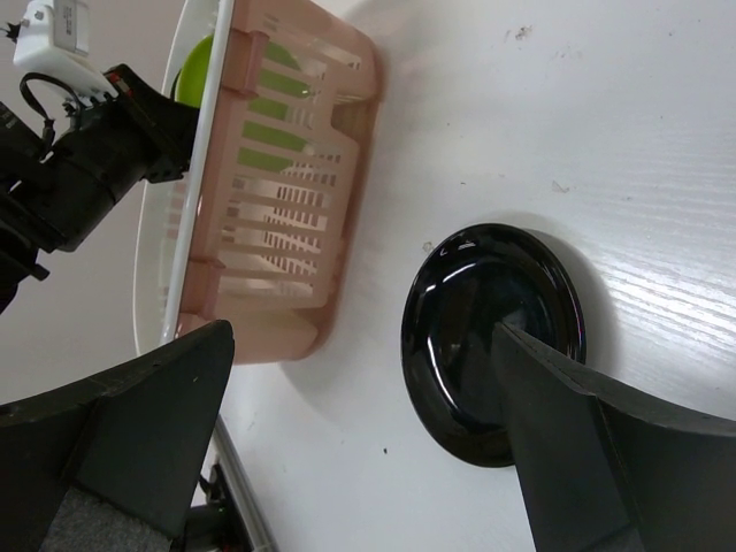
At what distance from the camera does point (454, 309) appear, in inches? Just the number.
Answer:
12.3
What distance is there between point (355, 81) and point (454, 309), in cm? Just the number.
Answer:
24.3
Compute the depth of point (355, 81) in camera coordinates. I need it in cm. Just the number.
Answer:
42.1
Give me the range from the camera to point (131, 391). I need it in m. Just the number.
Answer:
0.089
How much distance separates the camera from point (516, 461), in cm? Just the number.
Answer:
12.2
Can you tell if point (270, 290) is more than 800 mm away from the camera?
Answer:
no
